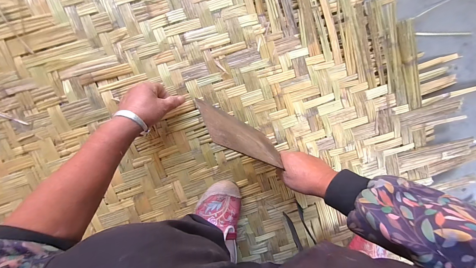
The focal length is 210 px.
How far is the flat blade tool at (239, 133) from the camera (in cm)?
36.7
